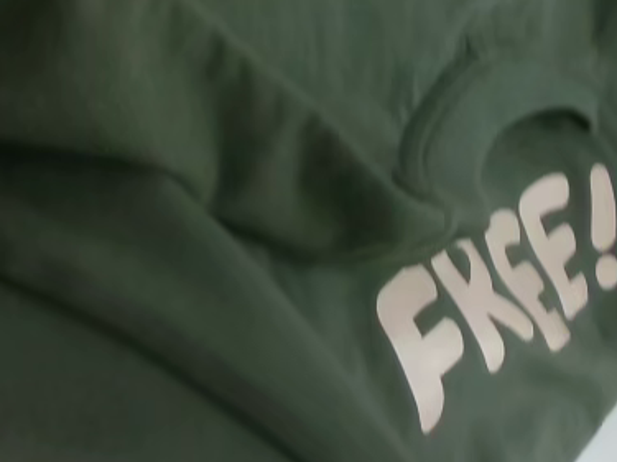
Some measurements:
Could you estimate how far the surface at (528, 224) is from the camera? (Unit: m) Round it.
0.40
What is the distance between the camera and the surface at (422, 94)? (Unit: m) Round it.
0.34
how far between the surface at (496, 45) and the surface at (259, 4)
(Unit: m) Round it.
0.15
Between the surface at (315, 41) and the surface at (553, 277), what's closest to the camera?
surface at (315, 41)
